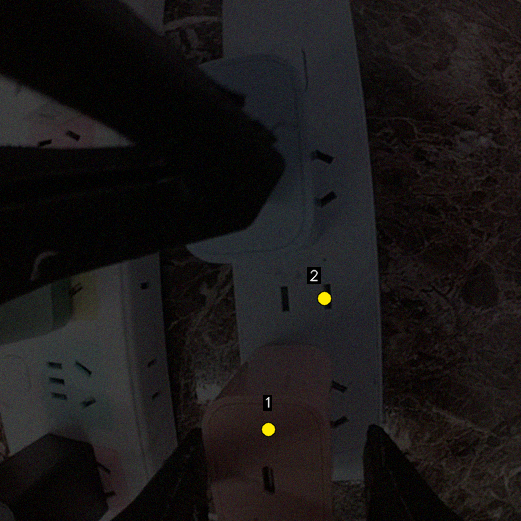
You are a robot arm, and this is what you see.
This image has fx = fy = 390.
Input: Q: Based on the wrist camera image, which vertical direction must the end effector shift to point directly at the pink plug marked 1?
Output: up
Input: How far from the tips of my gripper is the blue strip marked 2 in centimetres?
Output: 4.4 cm
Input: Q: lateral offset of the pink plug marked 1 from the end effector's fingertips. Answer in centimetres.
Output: left: 0.3 cm
